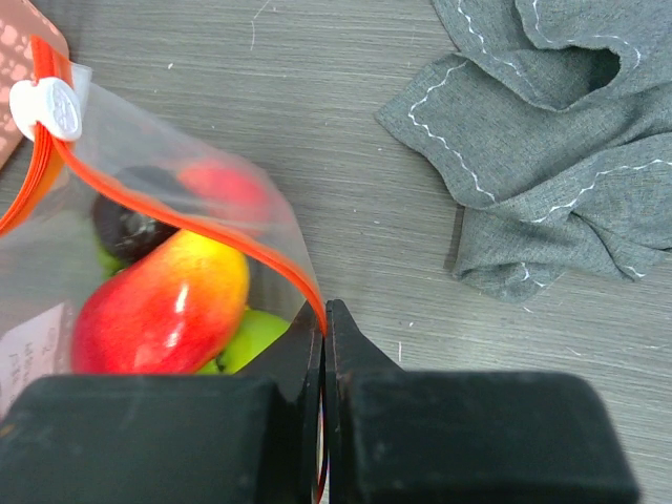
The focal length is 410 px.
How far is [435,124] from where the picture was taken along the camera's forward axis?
348 mm

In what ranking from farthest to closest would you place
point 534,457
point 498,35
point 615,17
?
point 498,35, point 615,17, point 534,457

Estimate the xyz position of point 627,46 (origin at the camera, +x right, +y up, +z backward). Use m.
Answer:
(0.191, 0.135, -0.262)

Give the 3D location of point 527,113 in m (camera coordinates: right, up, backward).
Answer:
(0.156, 0.113, -0.325)

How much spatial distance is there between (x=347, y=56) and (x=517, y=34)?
147 millimetres

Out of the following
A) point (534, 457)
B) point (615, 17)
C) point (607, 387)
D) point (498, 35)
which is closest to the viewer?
point (534, 457)

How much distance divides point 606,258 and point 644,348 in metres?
0.084

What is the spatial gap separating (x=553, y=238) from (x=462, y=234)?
66 millimetres

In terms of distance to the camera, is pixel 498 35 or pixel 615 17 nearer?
pixel 615 17

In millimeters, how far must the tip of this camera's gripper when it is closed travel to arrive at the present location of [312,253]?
213

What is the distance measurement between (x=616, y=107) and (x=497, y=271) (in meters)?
0.153

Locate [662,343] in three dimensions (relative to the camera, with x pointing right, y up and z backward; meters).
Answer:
(0.263, -0.069, -0.324)

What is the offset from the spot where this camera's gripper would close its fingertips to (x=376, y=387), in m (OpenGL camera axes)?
(0.006, 0.007, 0.116)

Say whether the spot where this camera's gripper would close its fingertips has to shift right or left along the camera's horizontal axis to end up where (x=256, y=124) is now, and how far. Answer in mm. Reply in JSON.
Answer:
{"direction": "left", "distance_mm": 65}

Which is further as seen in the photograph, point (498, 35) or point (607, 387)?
point (498, 35)

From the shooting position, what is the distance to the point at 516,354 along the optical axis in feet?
1.103

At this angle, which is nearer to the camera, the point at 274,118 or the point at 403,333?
the point at 403,333

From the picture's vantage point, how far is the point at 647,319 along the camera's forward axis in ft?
1.071

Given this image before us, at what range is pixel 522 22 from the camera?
0.350 meters

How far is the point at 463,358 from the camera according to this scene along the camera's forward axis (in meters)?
0.341

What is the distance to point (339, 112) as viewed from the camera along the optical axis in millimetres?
367

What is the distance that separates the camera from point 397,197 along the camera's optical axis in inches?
14.02

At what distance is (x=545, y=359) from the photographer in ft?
1.094

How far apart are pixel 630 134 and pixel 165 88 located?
0.390m

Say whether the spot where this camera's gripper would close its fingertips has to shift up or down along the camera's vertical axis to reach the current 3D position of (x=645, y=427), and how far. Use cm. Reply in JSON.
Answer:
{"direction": "down", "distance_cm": 11.7}

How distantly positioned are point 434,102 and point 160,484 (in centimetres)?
37.2

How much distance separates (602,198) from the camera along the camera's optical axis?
0.310 m
